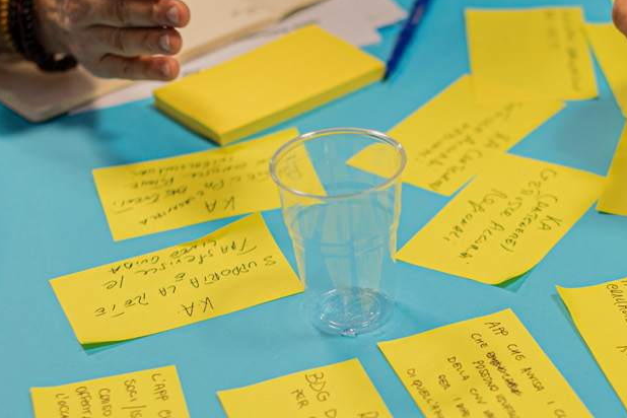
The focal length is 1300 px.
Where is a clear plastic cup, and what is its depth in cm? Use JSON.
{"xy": [342, 223], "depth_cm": 68.2}
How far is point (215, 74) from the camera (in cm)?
88.3
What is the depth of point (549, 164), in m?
0.803
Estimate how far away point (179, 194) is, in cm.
79.2
